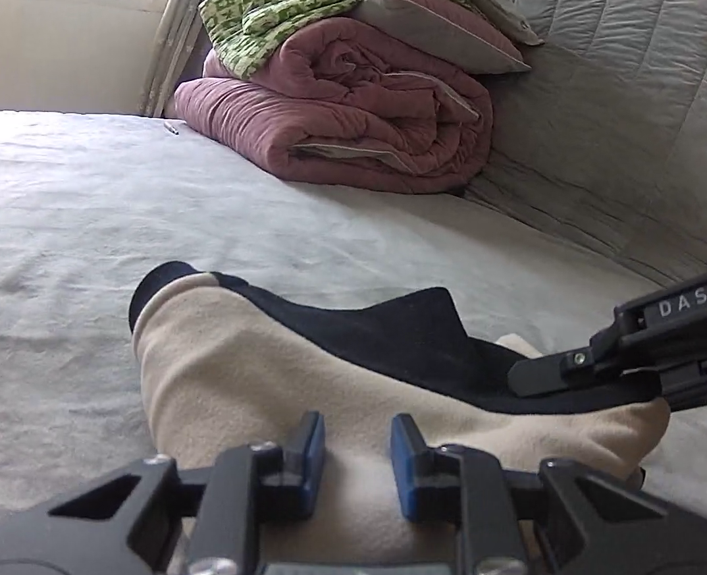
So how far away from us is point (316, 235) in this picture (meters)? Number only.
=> 0.495
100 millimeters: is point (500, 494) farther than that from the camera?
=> no
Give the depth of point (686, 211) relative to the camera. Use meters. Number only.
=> 0.674
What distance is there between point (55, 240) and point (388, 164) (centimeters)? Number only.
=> 65.0
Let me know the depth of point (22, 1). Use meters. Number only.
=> 1.525
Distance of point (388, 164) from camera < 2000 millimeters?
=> yes
